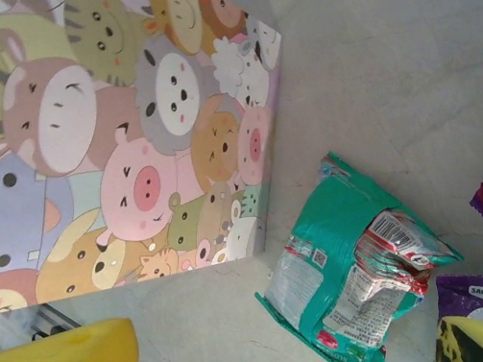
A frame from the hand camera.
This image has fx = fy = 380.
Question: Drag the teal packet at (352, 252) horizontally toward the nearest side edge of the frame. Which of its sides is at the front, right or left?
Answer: right

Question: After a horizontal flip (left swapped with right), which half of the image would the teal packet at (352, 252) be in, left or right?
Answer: left

